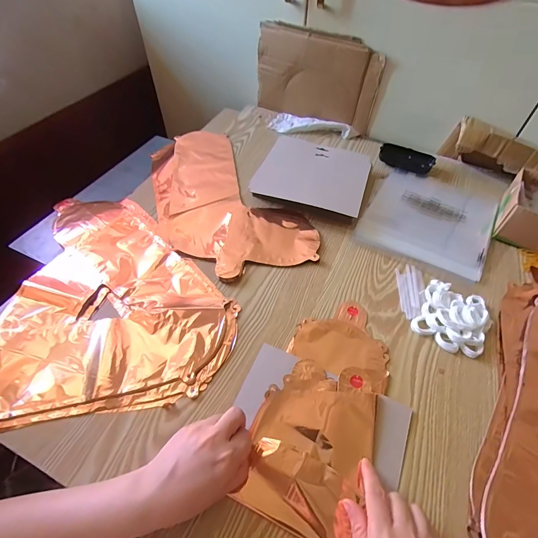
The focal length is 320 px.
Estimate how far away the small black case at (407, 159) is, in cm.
67.5
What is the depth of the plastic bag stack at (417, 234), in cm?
57.6
